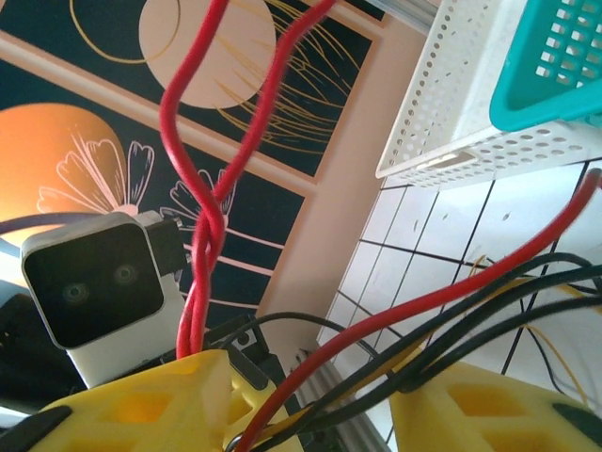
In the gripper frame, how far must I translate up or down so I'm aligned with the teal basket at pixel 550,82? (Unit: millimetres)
Up 52 millimetres.
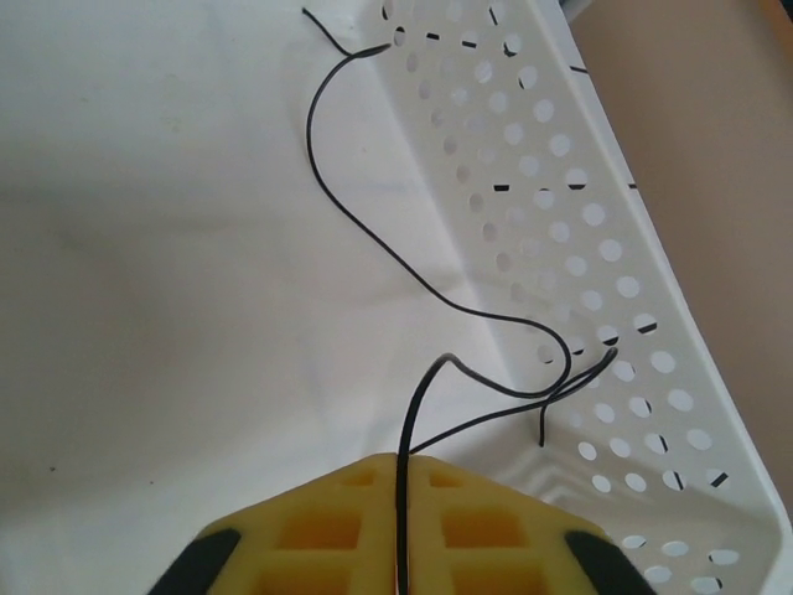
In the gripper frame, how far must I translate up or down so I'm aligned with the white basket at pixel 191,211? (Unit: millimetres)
Up 24 millimetres.
